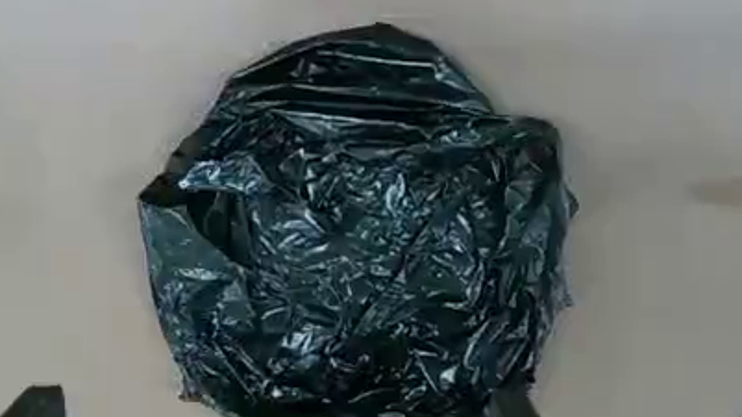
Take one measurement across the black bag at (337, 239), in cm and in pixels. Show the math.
True span ≈ 32.5 cm
Edges: (195, 133), (528, 381)
Span in pixels = √((528 − 195)² + (381 − 133)²) = 415 px
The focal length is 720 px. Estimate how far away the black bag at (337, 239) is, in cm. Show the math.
Distance = focal length × true span / span in pixels = 720 × 32.5 / 415 = 56.4 cm
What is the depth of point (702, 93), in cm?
56.0
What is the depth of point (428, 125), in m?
0.532
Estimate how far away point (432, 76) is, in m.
0.525
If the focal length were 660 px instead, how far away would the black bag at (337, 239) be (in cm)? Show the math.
Distance = focal length × true span / span in pixels = 660 × 32.5 / 415 = 51.7 cm
